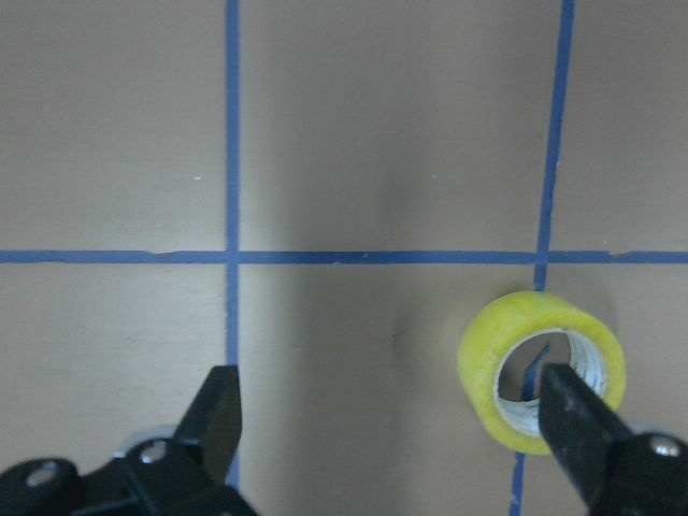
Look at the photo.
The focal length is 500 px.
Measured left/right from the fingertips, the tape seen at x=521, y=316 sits 10.5 centimetres right.
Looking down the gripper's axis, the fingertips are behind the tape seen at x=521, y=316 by 19.8 centimetres.
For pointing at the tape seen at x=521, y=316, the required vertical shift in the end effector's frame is down.
